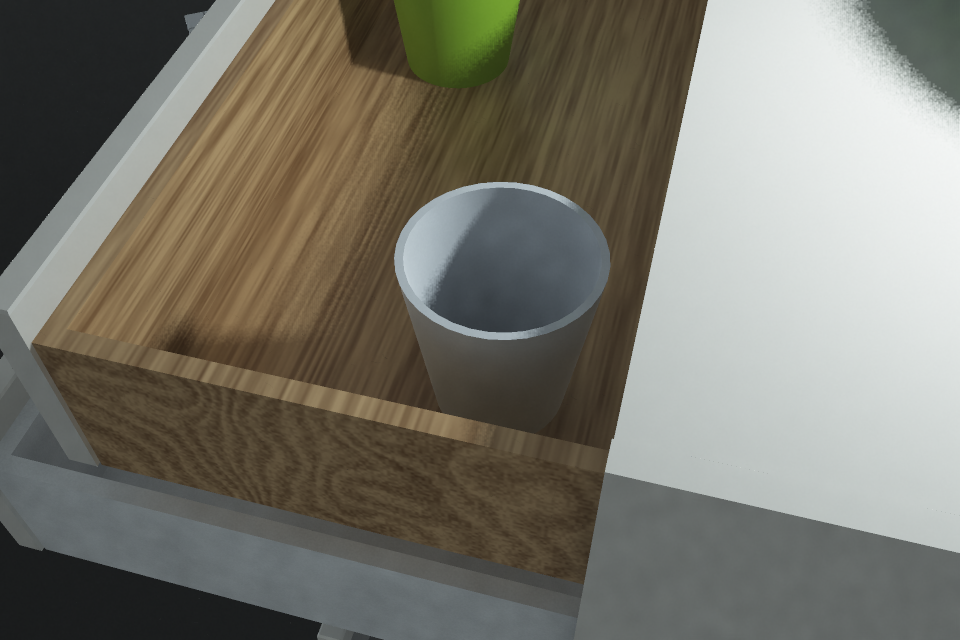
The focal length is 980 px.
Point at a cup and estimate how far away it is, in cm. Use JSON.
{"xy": [503, 286], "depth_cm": 38.3}
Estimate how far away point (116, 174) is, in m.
0.342
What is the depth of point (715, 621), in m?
0.296
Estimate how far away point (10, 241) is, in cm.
188.8
